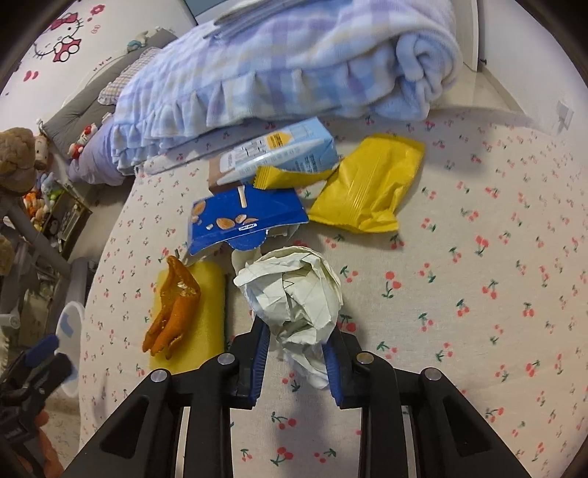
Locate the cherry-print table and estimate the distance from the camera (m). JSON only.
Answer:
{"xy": [478, 294], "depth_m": 0.121}

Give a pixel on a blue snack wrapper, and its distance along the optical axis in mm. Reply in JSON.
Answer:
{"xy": [246, 219], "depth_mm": 169}

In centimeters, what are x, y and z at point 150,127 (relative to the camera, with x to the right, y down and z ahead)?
(-23.6, -21.4, 26.7)

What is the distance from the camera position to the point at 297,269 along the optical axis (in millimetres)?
109

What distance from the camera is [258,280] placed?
11.0cm

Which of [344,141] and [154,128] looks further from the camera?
[154,128]

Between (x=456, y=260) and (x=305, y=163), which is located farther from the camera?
(x=305, y=163)

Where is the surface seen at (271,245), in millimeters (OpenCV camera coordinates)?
(-20, -11, 185)

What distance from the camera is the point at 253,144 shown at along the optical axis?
19.8 cm

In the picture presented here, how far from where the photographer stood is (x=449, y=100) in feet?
0.606

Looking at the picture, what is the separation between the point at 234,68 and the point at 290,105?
0.079 m

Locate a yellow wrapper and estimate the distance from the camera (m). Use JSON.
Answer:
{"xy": [371, 188], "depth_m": 0.160}

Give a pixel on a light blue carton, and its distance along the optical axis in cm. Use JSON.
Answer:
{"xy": [279, 151], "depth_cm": 18.1}

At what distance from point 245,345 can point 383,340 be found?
3.52 inches

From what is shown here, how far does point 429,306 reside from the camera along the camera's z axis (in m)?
0.130

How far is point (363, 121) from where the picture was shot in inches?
8.53

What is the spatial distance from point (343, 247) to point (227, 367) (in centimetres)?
12.1

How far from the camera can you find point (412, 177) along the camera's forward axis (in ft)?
0.522

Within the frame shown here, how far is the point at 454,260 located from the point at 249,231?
152 millimetres

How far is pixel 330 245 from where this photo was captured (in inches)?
6.70

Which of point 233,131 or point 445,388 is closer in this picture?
point 445,388

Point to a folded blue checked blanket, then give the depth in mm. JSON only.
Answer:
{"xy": [294, 66], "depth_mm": 158}

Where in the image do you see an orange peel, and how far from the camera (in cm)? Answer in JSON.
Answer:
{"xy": [173, 309], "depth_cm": 13.1}
